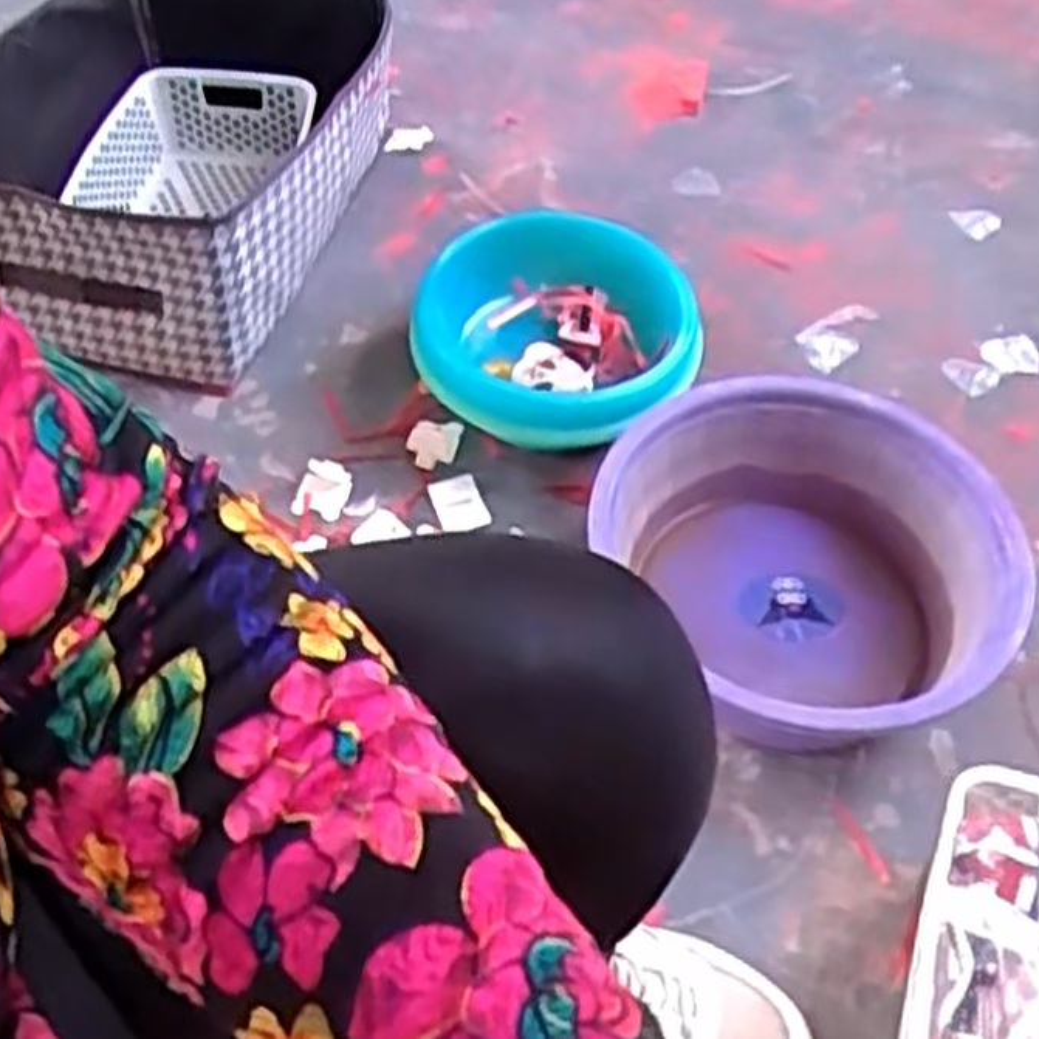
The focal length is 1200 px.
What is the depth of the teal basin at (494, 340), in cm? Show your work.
Edge pixels: (408, 329), (703, 329)
Physical span ≈ 25.3 cm
Apparent span = 703 - 408 = 295 px
Distance from the camera = focal length × physical span / apparent span = 1200 × 25.3 / 295 = 102.9 cm
